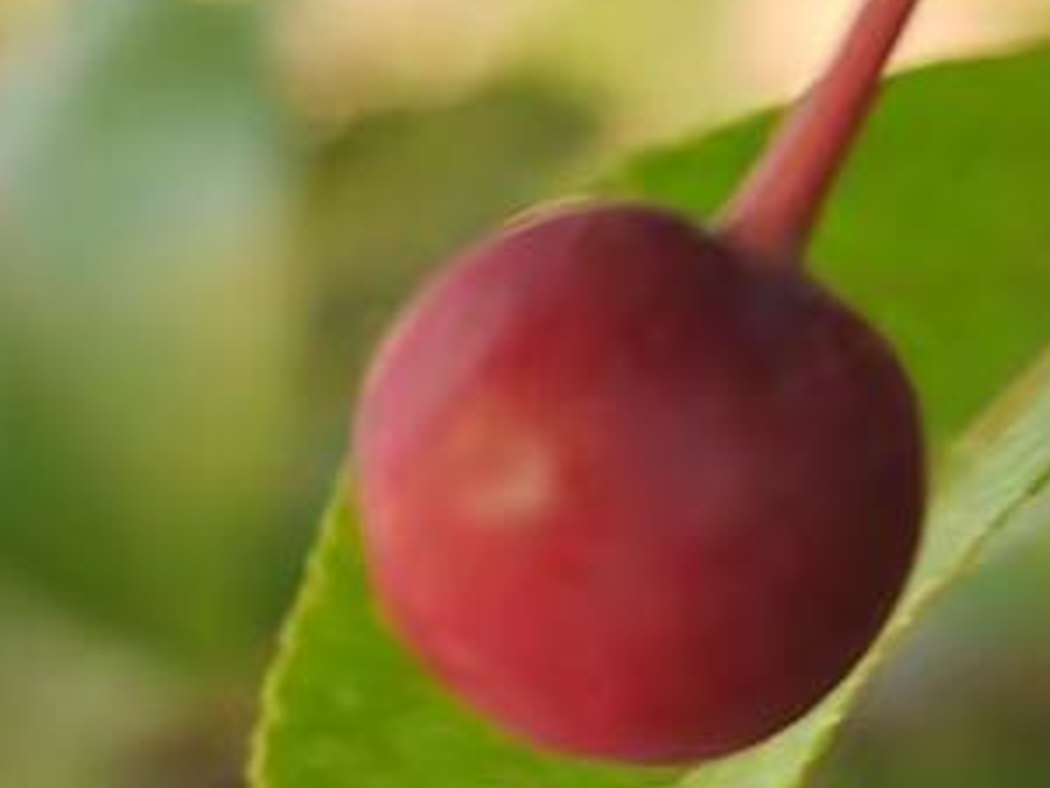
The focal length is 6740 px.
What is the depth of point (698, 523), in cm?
16.5
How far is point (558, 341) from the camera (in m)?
0.17
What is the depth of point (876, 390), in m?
0.17
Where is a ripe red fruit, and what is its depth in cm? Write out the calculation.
Pixel: (635, 481)
Edge pixels: (376, 362), (887, 607)
Apparent size = √((887 − 376)² + (607 − 362)²) = 567 px
Actual size ≈ 1.4 cm
Distance from the camera = focal length × actual size ÷ apparent size = 6740 × 1.4 ÷ 567 = 16.6 cm
